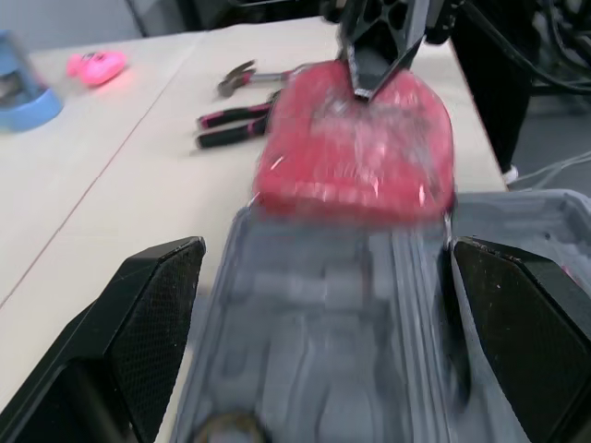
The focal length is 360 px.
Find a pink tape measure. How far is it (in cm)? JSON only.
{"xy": [95, 68], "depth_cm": 52.6}
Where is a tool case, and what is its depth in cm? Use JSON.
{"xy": [319, 334], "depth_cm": 21.4}
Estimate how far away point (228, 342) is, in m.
0.217
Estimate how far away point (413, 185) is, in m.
0.109
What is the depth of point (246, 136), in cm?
37.6
